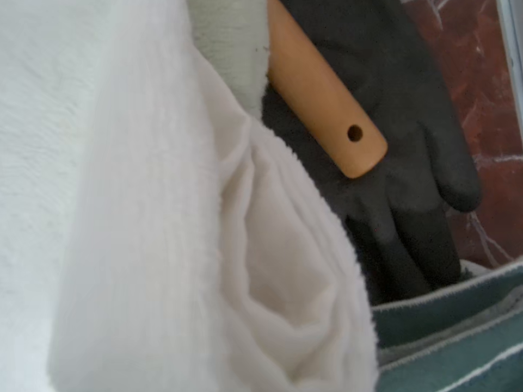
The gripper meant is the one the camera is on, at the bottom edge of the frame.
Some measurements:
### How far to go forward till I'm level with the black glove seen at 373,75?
Close to 11.4 cm.

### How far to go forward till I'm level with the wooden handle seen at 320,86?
Close to 9.2 cm.

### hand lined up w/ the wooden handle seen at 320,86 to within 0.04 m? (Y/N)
N

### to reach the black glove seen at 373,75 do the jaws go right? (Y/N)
Y

